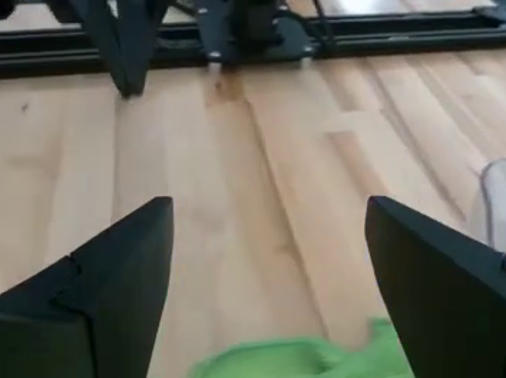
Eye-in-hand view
What's the hand-relative offset to the green cloth seen at <311, 360>? Use cm.
Answer: right: 3.6, down: 16.9, forward: 11.7
